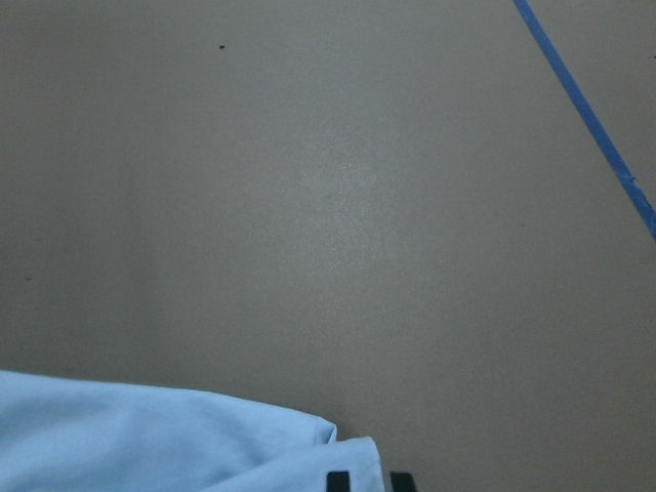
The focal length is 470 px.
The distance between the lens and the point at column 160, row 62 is 29.2 centimetres.
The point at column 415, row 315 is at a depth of 23.2 centimetres.
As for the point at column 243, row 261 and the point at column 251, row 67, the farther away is the point at column 251, row 67.
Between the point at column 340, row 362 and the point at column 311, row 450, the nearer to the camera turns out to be the point at column 311, row 450.
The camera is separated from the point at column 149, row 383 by 20.9 centimetres.
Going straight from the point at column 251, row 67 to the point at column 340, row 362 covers 19.0 centimetres.
